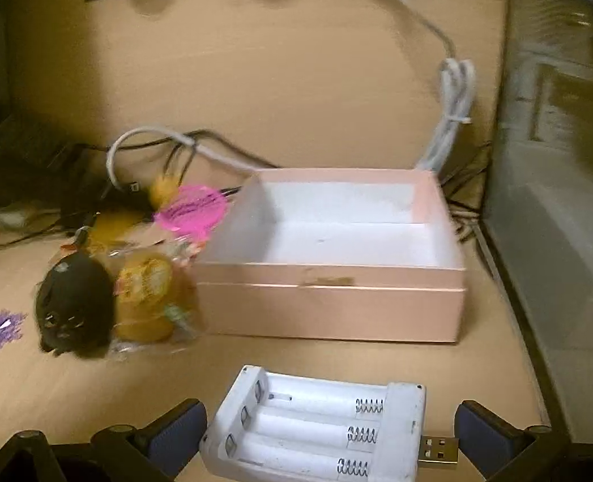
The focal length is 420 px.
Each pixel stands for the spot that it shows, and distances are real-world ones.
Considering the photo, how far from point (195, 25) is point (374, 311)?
395 millimetres

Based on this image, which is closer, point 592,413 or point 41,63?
point 592,413

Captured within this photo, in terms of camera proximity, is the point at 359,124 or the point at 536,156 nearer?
the point at 536,156

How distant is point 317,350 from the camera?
0.31 metres

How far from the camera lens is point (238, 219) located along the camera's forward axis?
401mm

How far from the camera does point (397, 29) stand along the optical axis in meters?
0.42

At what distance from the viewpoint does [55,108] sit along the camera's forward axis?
0.52 meters

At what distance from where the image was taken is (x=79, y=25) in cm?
46.3

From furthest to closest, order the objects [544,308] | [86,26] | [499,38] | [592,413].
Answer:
[86,26], [499,38], [544,308], [592,413]

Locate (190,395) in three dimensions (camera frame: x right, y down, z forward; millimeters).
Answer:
(-77, 106, 277)

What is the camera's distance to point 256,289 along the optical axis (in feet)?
1.00

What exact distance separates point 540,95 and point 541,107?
13 mm

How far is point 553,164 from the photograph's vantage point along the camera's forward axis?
0.27 m

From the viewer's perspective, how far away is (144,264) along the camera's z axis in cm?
34.1

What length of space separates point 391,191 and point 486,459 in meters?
0.38

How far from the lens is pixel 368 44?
438mm

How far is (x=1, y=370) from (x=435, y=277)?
1.231ft

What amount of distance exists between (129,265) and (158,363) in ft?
0.29

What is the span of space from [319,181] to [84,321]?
0.28m

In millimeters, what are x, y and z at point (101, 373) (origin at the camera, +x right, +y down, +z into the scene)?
(-157, 99, 299)

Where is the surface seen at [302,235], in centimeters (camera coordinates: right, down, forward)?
(0.7, -0.6, 46.1)

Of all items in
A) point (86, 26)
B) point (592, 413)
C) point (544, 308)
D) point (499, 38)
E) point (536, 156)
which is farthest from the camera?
point (86, 26)
